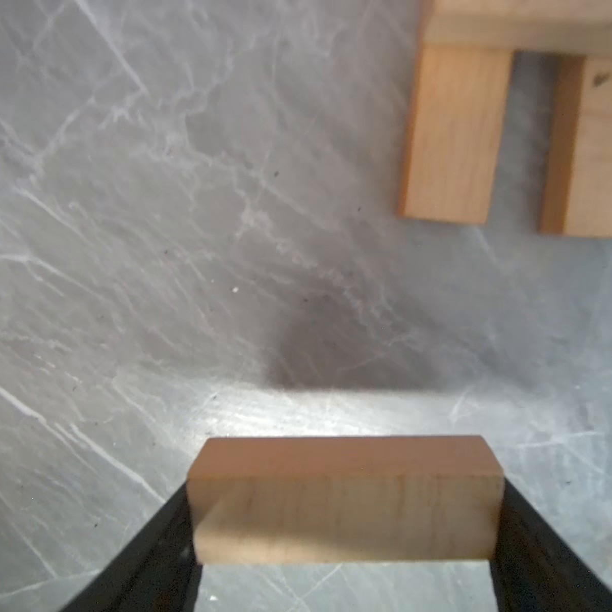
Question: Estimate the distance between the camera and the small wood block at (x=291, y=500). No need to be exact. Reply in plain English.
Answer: It's 8 cm away.

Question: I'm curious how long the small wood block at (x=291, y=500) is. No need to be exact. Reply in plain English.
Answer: That's around 8 cm.

